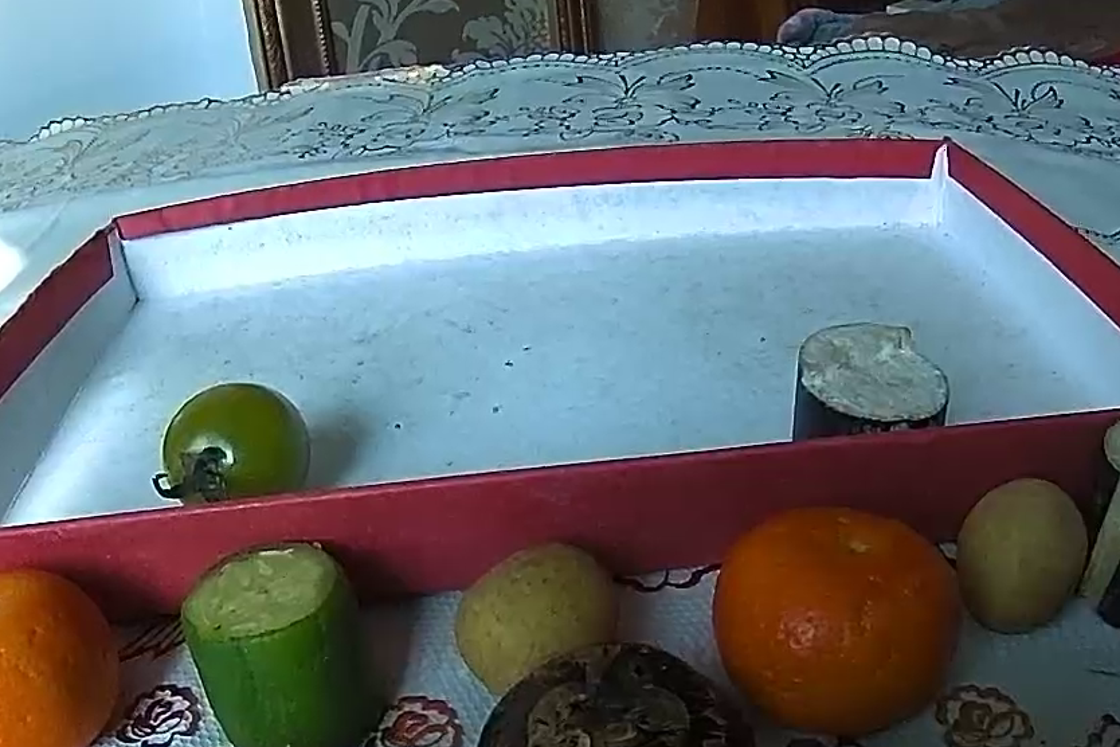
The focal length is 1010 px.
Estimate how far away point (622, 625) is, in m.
0.198
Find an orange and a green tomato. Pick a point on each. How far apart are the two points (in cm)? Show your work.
Orange: pixel (833, 616), depth ≈ 15.8 cm
Green tomato: pixel (237, 440), depth ≈ 21.6 cm
Difference in the image plane ≈ 11.7 cm
Depth difference = 21.6 - 15.8 = 5.8 cm
Straight-line distance = √(difference in the image plane² + depth difference²) = √(11.7² + 5.8²) = 13.1 cm
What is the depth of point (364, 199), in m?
0.341
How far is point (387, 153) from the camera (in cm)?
49.1
